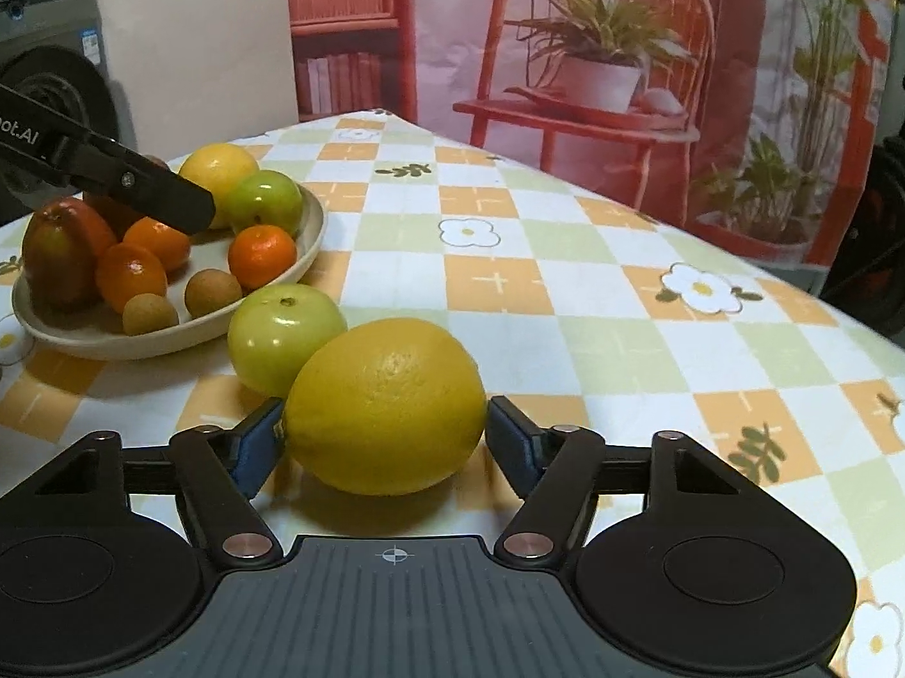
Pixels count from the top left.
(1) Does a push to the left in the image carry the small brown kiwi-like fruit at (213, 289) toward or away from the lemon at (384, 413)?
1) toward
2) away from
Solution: 2)
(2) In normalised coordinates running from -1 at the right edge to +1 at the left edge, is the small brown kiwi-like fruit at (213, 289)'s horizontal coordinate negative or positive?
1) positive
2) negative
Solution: 1)
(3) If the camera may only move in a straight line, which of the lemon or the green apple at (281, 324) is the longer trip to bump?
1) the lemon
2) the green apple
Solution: 2)
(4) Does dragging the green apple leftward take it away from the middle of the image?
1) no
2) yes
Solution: 2)
